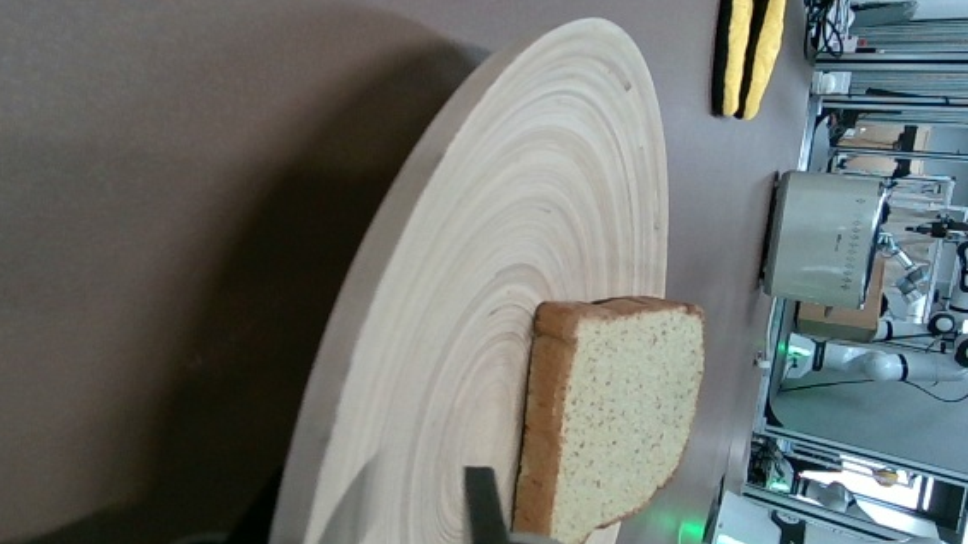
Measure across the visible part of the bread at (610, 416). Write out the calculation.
Actual size ≈ 10.7 cm
Edge pixels: (598, 527), (623, 298)
Apparent size = √((623 − 598)² + (527 − 298)²) = 230 px
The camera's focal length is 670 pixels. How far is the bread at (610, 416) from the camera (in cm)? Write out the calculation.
Depth = focal length × actual size ÷ apparent size = 670 × 10.7 ÷ 230 = 31.2 cm
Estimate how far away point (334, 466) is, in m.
0.11
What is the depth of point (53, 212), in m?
0.11
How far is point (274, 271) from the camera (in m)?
0.16
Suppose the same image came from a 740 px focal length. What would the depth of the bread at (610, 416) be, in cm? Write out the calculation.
Depth = focal length × actual size ÷ apparent size = 740 × 10.7 ÷ 230 = 34.4 cm
